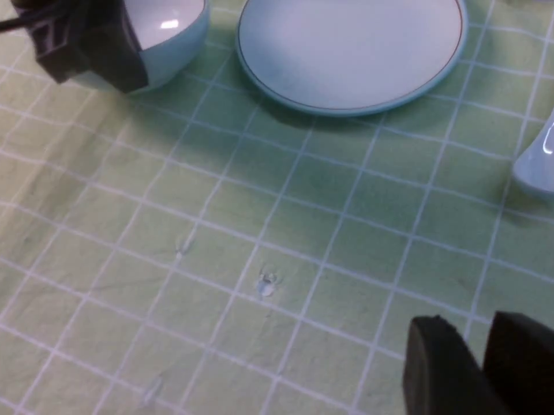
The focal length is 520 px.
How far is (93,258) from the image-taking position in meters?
0.371

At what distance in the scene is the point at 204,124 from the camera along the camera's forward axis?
416 millimetres

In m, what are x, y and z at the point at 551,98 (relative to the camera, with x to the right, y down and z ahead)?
(0.200, -0.079, 0.386)

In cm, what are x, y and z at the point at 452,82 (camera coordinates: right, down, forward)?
(13.4, -9.6, 40.5)

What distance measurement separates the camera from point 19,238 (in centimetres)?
38.7

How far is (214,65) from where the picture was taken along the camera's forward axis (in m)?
0.446

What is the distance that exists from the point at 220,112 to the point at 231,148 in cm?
3.7

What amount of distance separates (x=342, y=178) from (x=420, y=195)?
0.181 feet

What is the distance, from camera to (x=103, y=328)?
0.345 m

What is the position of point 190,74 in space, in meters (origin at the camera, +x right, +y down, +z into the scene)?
(-0.073, -0.113, 0.444)

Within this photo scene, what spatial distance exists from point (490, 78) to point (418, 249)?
15.6cm

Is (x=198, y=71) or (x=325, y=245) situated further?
(x=198, y=71)

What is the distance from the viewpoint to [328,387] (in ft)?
1.015

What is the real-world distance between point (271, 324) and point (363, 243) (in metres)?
0.082

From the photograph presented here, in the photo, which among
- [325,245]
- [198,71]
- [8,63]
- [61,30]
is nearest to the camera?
[61,30]

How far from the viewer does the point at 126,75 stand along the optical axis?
34.9 centimetres

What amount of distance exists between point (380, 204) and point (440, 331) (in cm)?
26.6

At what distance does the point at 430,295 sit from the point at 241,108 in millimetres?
205

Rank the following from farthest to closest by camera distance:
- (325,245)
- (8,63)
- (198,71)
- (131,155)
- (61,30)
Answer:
(8,63)
(198,71)
(131,155)
(325,245)
(61,30)

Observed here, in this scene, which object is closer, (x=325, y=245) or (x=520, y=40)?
(x=325, y=245)

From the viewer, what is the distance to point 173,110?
1.402 ft

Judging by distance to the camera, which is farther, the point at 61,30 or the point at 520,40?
the point at 520,40

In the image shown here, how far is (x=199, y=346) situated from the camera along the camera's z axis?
33.1cm
